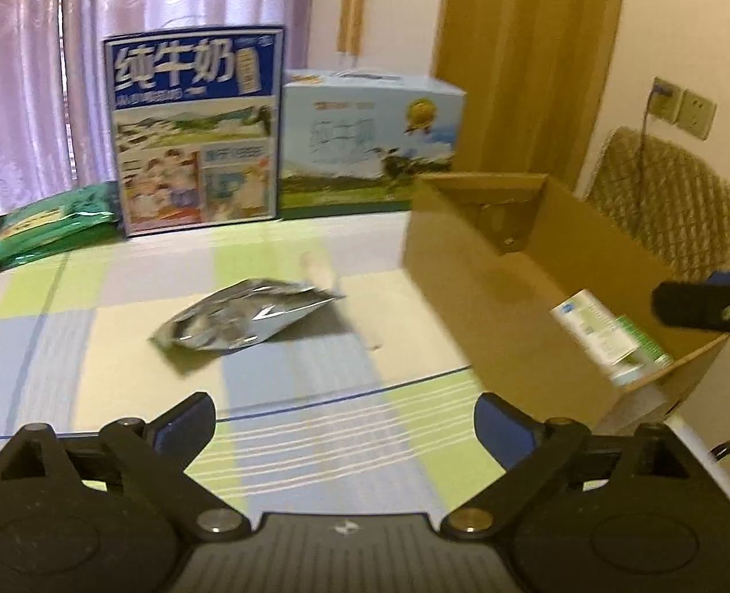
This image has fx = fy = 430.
Guess how far the pale blue box is from the lens. (Use "not visible" if it's out of view.) 22.3 inches or so.
Is it the spot at (x=400, y=441) or the spot at (x=45, y=22) that's closer to the camera? the spot at (x=400, y=441)
Locate a cardboard box and estimate the distance from the camera (inches). (Use "not visible" if it's out of view.) (x=493, y=294), 14.4 inches
At which pixel can you see a tall blue milk carton, and how far away, in inches? (Use "not visible" if it's out of view.) (x=193, y=134), 18.8 inches
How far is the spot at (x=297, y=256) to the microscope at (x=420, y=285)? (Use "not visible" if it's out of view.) not visible
What's the distance between the worktop at (x=61, y=340) and the spot at (x=285, y=295)? (Use "not visible" if it's out of view.) Roughly 9.9 inches in a straight line.
